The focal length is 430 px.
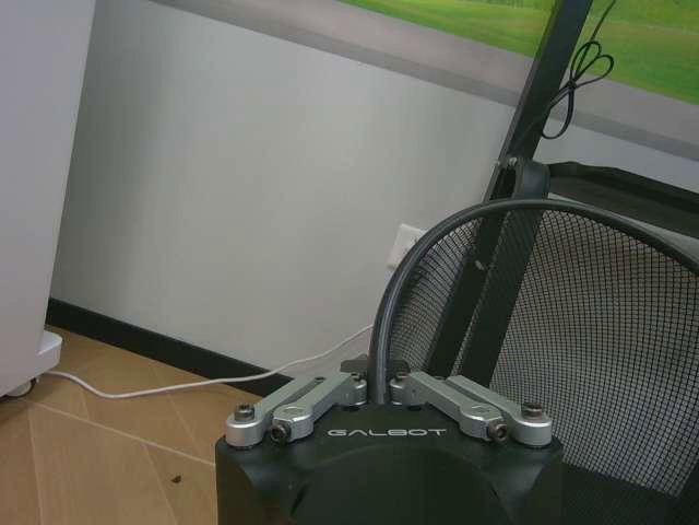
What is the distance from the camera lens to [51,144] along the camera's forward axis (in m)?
0.557

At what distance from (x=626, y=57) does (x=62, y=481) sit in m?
1.074

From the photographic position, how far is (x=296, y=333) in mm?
874

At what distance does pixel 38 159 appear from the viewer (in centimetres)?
54.3

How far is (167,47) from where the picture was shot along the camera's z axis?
79.5 centimetres

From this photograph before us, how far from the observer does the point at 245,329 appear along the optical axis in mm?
884

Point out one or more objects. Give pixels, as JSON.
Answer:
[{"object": "white cable", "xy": [164, 389]}]

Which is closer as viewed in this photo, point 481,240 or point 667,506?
point 481,240

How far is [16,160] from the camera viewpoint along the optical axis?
51.2 centimetres

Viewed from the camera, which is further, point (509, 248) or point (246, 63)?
point (246, 63)

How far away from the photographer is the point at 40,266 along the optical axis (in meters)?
0.607

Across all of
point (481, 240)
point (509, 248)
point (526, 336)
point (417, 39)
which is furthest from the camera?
point (526, 336)

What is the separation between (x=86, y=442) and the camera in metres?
0.643

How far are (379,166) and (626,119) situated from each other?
0.435 m

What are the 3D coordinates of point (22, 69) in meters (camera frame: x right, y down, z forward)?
(-0.368, -0.220, 0.482)

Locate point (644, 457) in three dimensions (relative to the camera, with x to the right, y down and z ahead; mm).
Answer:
(590, 384, 853)

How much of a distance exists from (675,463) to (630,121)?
25.65 inches

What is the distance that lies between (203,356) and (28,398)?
0.296 meters
